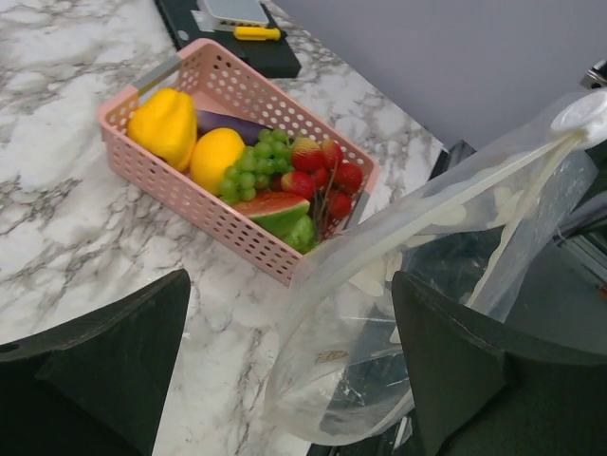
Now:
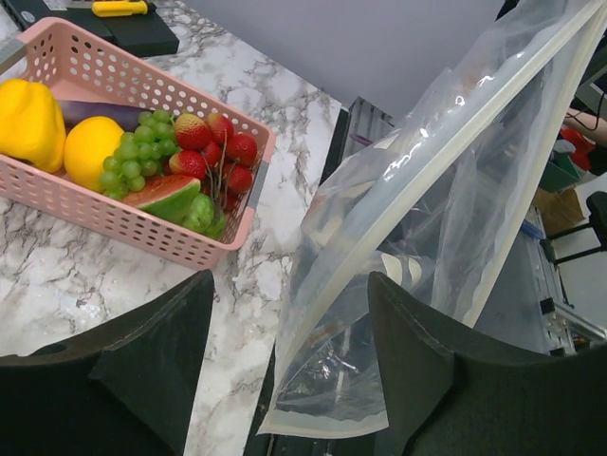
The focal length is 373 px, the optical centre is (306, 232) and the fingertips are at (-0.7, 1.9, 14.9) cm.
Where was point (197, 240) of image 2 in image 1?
[294, 257]
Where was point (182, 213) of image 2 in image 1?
[286, 229]
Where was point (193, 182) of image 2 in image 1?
[302, 203]
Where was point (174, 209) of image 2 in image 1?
[279, 224]
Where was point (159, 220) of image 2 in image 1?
[264, 232]
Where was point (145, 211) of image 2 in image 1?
[253, 221]
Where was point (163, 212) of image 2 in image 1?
[269, 225]
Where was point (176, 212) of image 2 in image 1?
[281, 227]
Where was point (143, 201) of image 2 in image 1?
[253, 212]
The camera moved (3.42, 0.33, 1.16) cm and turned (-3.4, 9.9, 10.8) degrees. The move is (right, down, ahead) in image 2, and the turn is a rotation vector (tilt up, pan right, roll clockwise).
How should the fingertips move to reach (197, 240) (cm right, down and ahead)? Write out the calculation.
Match in image 1: (294, 257)
Lens distortion: small
With the camera's turn undone = (294, 257) rotated by (3.4, -9.9, -10.8) degrees = (232, 243)
Shift in x = 232 − 197 = 35 px
Pixels from centre = 232 − 306 = -74 px
Depth = (focal length × move right − pixels from centre × move ahead) / shift = (373 × 3.42 − (-74) × 1.16) / 35 = (1275.66 − (-85.84)) / 35 = 1361.5 / 35 = 38.9 cm
Right of the camera = (x − centre x) × depth / focal length = (197 − 306) × 38.9 / 373 = -11.4 cm
Down from the camera = (y − centre y) × depth / focal length = (240 − 232) × 38.9 / 373 = 0.8 cm
From the fingertips = (right, down, depth) − fingertips = (-11.4, 0.8, 38.9) − (-0.7, 1.9, 14.9) = (-10.7, -1.1, 24.0) cm
Between the fingers? no
